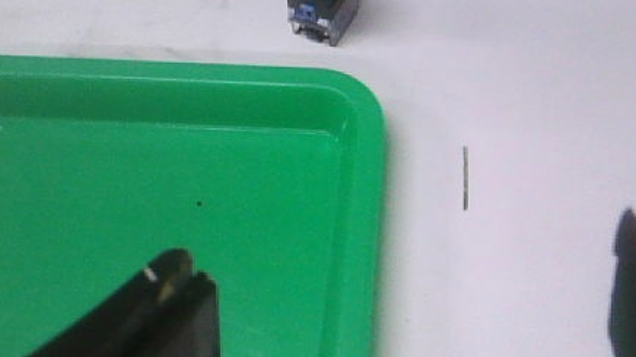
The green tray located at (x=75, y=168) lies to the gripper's left.
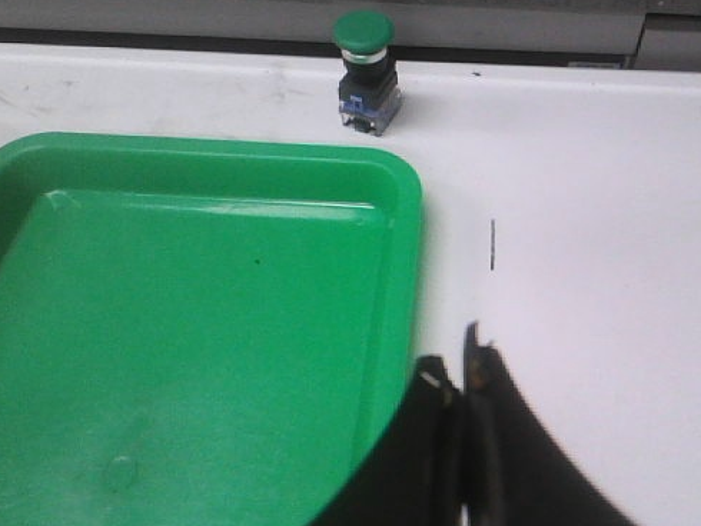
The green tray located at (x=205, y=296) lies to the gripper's left.
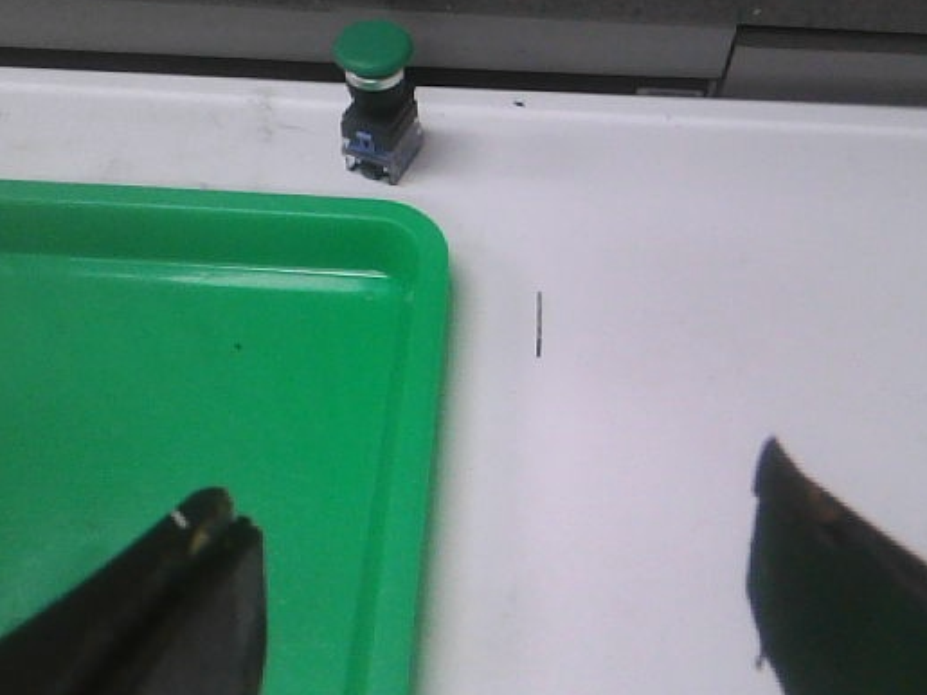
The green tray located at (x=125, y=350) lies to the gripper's left.
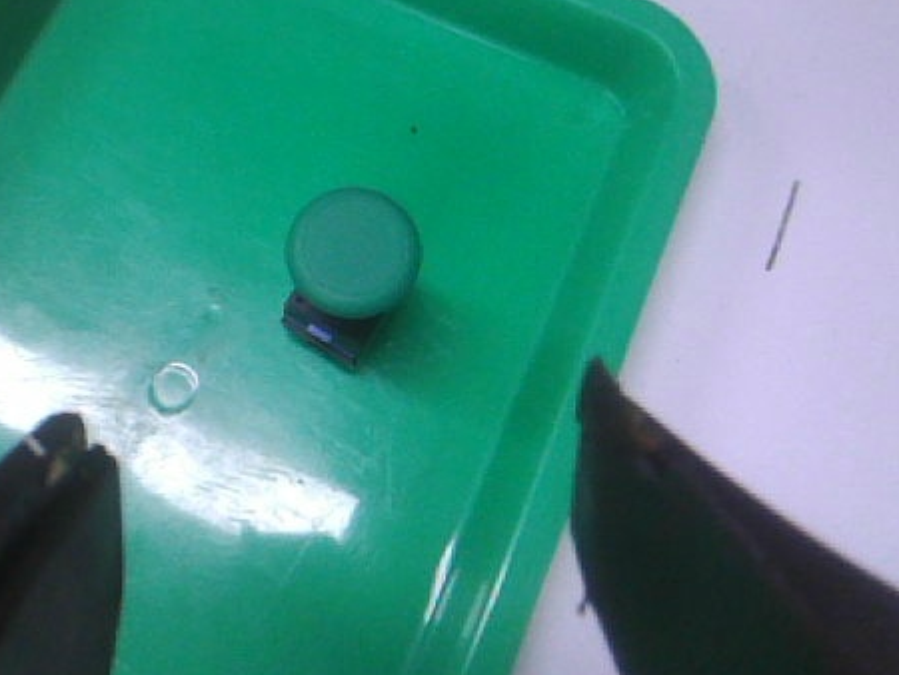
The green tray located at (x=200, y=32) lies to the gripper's left.
